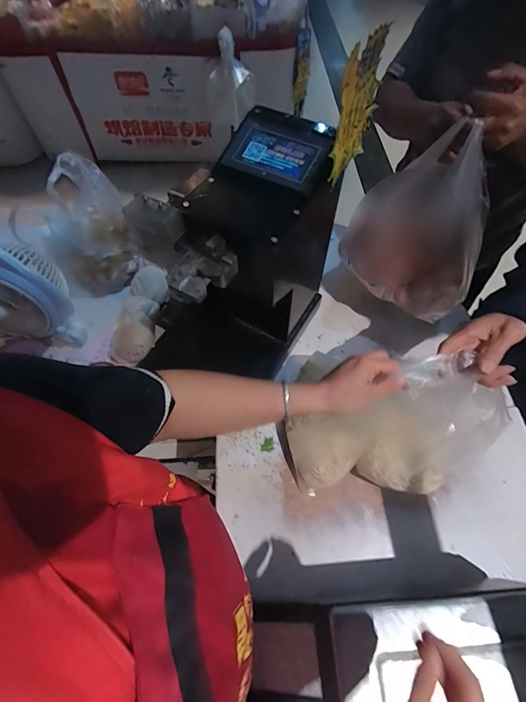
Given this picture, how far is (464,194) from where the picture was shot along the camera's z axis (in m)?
0.537

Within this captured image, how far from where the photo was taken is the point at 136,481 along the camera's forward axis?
0.243 metres

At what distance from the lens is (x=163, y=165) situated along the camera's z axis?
2396 mm

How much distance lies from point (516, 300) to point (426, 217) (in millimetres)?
221

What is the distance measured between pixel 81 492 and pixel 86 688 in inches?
3.67

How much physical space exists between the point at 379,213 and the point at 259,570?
676mm

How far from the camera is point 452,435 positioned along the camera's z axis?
47.8 cm

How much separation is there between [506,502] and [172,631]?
2.114 feet

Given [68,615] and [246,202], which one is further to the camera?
[246,202]

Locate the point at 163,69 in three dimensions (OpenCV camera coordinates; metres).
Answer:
(-0.505, -1.425, 1.736)

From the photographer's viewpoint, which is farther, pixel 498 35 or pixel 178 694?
pixel 498 35

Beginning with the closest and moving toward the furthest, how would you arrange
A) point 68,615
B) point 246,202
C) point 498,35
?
point 68,615, point 246,202, point 498,35

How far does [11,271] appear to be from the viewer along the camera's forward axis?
64.4 cm

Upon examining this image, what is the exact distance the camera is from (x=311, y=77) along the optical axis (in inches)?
73.62

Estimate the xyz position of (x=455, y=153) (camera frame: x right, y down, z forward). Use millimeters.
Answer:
(298, -306, 530)

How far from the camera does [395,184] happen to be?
2.023 feet

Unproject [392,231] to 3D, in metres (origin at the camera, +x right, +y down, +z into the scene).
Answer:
(0.243, -0.224, 0.643)

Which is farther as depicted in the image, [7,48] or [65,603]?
[7,48]

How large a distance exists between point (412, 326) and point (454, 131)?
417 mm

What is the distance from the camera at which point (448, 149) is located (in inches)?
20.79

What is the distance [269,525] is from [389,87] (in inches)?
35.45

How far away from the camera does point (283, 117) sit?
1.637ft

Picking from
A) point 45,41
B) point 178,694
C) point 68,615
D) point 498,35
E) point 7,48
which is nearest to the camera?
point 68,615
